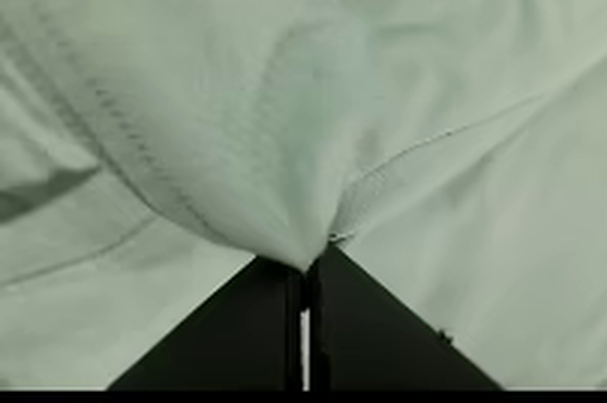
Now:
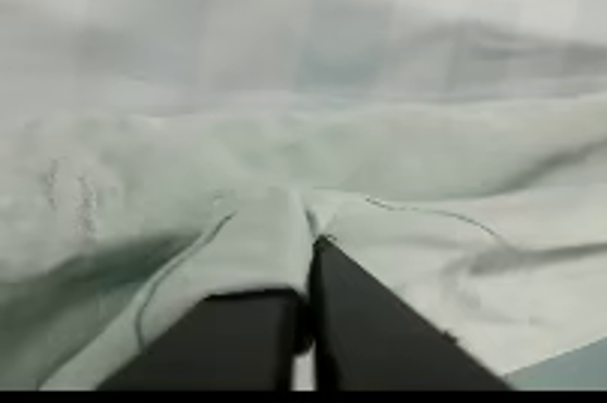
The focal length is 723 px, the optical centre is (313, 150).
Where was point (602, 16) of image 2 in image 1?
out of view
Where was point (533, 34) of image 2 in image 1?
out of view
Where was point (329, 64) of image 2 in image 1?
out of view
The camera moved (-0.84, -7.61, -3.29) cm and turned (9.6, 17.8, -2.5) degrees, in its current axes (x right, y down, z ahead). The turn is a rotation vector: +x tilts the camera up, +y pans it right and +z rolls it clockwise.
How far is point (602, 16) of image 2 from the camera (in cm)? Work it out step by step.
Same point in image 1: out of view, so can't triangulate
Estimated depth ≈ 36.1 cm
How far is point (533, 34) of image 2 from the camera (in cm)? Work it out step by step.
Same point in image 1: out of view, so can't triangulate
Estimated depth ≈ 33.3 cm
